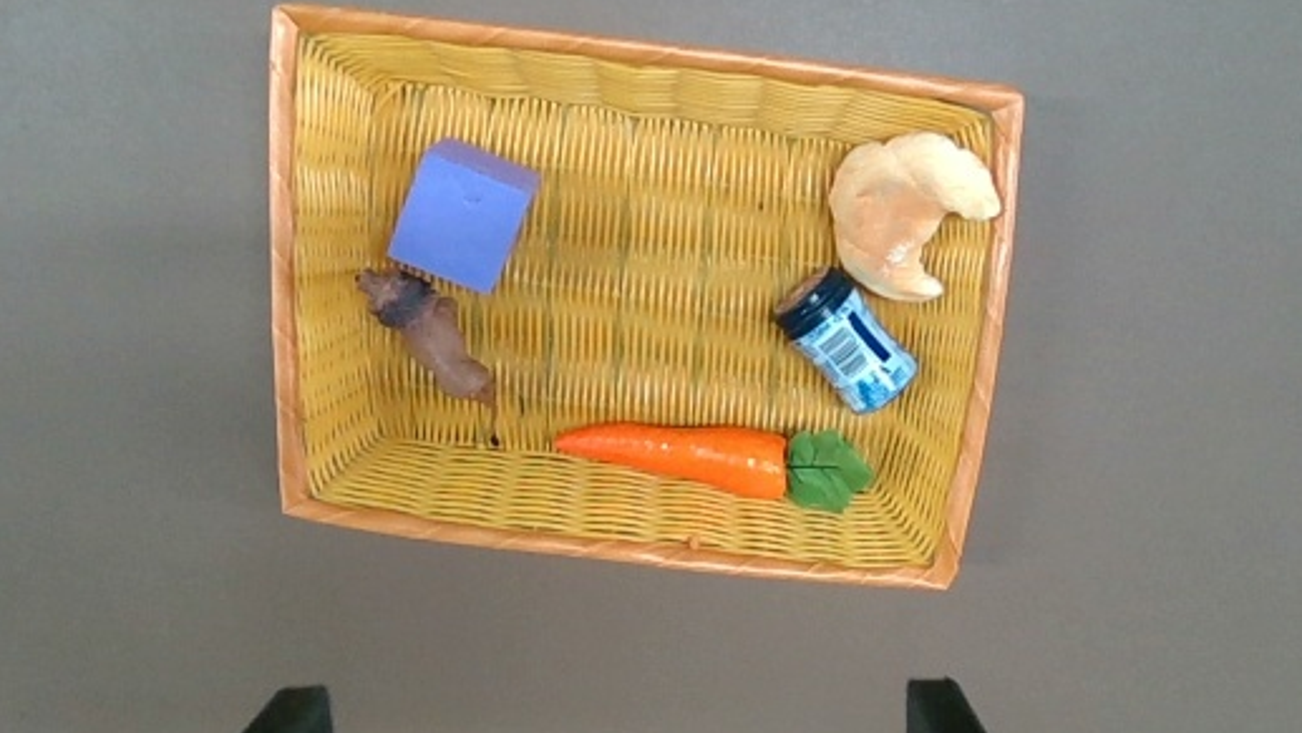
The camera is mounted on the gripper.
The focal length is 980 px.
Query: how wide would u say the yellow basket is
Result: Somewhere near 39cm.
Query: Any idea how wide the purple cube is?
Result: Close to 6cm.
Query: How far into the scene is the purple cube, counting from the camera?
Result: 51cm.
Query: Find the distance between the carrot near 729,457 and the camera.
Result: The carrot near 729,457 sits about 58cm away.
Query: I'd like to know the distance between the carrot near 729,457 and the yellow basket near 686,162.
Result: The distance is about 18cm.
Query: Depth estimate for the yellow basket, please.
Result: Close to 57cm.
